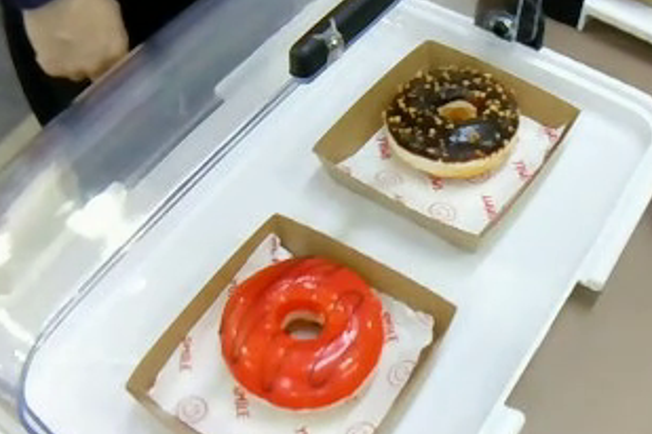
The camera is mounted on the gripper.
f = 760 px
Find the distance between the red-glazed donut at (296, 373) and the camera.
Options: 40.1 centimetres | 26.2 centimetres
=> 40.1 centimetres
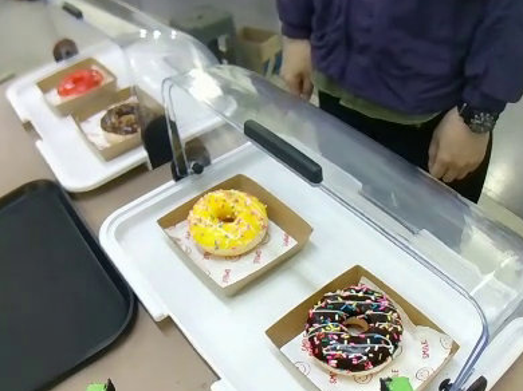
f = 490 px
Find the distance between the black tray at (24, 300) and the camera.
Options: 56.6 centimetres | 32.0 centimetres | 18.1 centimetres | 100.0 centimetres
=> 56.6 centimetres
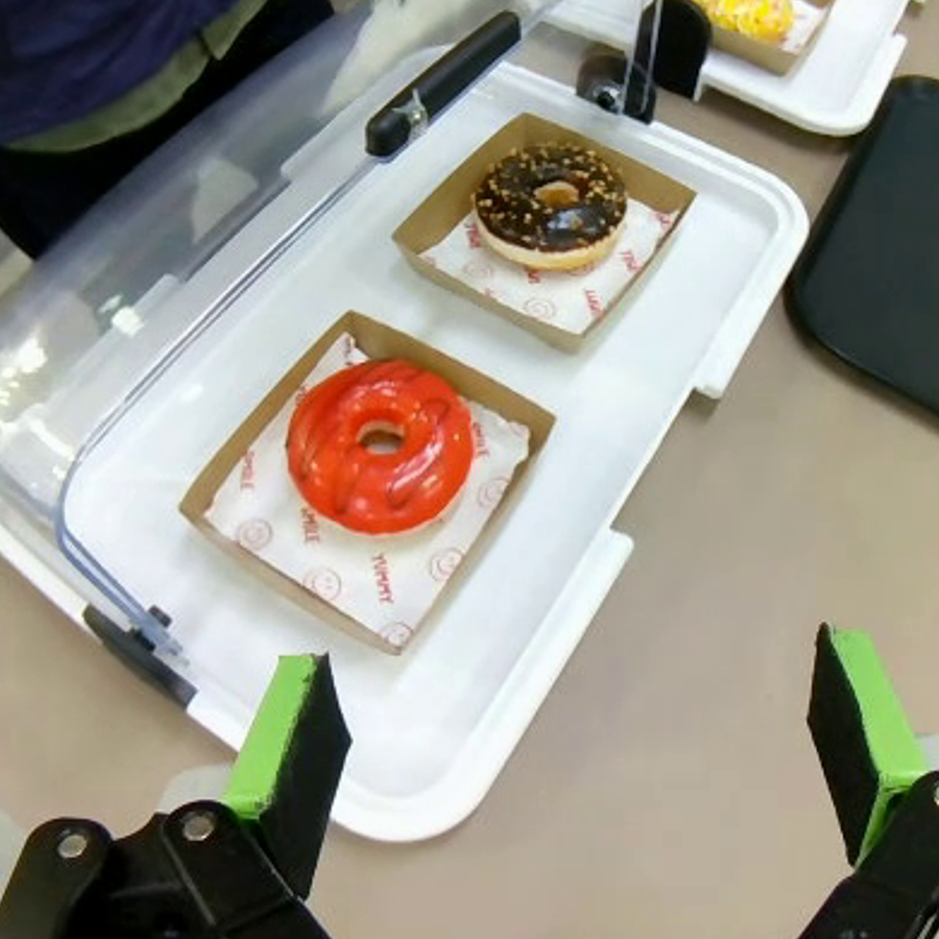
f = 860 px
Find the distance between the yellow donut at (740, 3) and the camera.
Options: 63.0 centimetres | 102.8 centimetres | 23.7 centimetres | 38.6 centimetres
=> 63.0 centimetres
